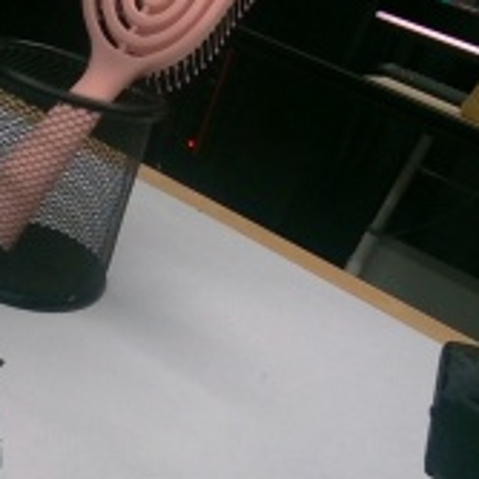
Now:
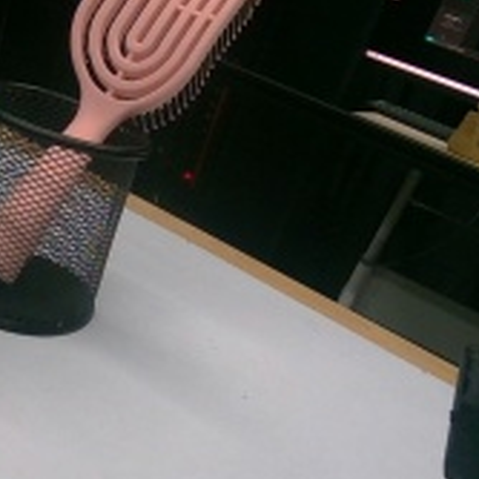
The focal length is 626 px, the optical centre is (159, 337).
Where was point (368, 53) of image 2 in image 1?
[378, 13]
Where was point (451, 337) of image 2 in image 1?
[460, 308]
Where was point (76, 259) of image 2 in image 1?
[86, 229]
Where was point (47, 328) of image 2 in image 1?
[58, 303]
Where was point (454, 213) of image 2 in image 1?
[464, 181]
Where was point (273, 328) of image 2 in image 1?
[290, 301]
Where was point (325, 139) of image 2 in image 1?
[333, 104]
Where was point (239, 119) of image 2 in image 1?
[244, 83]
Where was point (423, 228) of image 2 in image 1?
[431, 196]
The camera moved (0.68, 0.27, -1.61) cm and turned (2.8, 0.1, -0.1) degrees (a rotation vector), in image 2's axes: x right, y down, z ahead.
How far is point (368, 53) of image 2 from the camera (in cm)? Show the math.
Same point in image 1: (378, 13)
Lens distortion: small
Corrected for the turn = (378, 13) rotated by (-2.8, -0.1, 0.1) degrees = (372, 51)
Parallax in x = 372 - 368 = 4 px, too small to triangulate
Depth by eye ≈ 150.7 cm
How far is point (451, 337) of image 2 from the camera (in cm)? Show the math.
Same point in image 1: (460, 308)
Lens distortion: small
Corrected for the turn = (460, 308) rotated by (-2.8, -0.1, 0.1) degrees = (458, 339)
Parallax in x = 458 - 451 = 7 px, too small to triangulate
Depth by eye ≈ 169.7 cm
